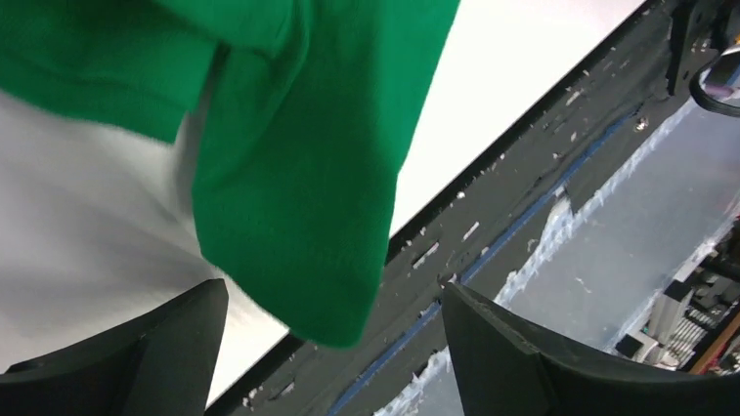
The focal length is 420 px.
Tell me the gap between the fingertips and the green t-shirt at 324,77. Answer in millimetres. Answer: 72 mm
